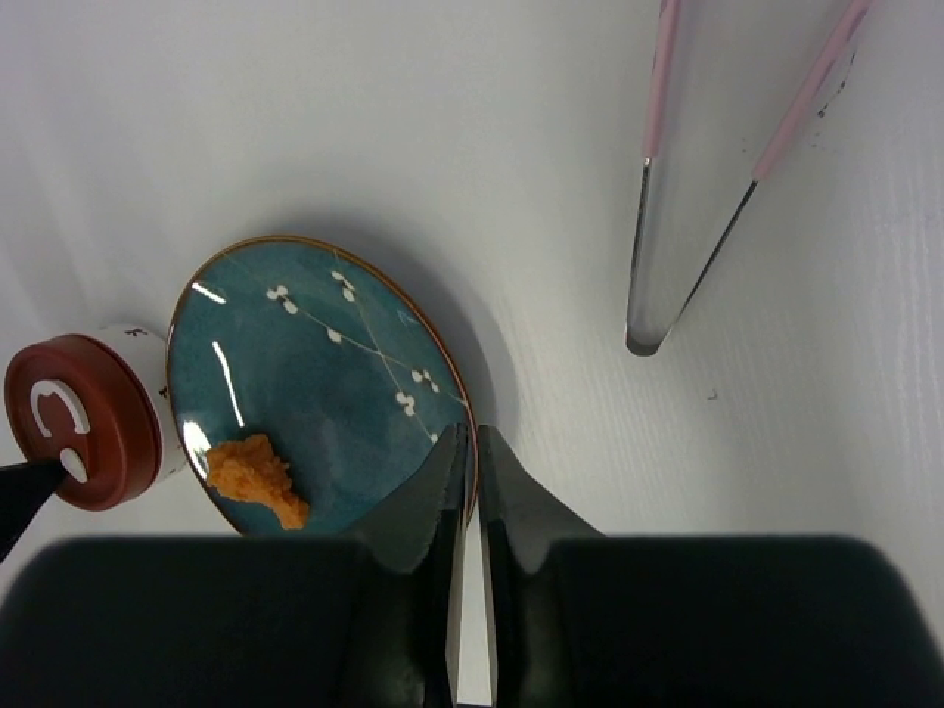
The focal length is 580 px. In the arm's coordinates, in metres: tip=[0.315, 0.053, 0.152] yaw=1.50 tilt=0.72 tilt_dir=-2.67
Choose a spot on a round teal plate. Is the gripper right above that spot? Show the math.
Round teal plate: pixel (300, 347)
Where the gripper would land: (596, 327)
Gap right in the image: about -0.172 m
Gap up in the image: about -0.024 m
Image right, in the arm's axes = (cos(yaw), sin(yaw)) = (cos(1.50), sin(1.50)) = (0.071, 0.997)
Image up, in the arm's axes = (-sin(yaw), cos(yaw)) = (-0.997, 0.071)
Move = gap right * image right + gap up * image up = -0.172 * (0.071, 0.997) + (-0.024) * (-0.997, 0.071) = (0.012, -0.173) m
Goal = tip + move = (0.315, 0.053) + (0.012, -0.173) = (0.327, -0.120) m
Distance to move = sqrt(0.012^2 + (-0.173)^2) = 0.173 m
Lined up (within 0.02 m)? 0.173 >= 0.02, so no
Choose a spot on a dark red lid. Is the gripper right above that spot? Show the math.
Dark red lid: pixel (67, 387)
Where the gripper would land: (596, 327)
Gap right in the image: about -0.307 m
Gap up in the image: about -0.050 m
Image right, in the arm's axes = (cos(yaw), sin(yaw)) = (cos(1.50), sin(1.50)) = (0.071, 0.997)
Image up, in the arm's axes = (-sin(yaw), cos(yaw)) = (-0.997, 0.071)
Move = gap right * image right + gap up * image up = -0.307 * (0.071, 0.997) + (-0.050) * (-0.997, 0.071) = (0.028, -0.310) m
Goal = tip + move = (0.315, 0.053) + (0.028, -0.310) = (0.343, -0.257) m
Distance to move = sqrt(0.028^2 + (-0.310)^2) = 0.311 m
Lined up (within 0.02 m)? 0.311 >= 0.02, so no
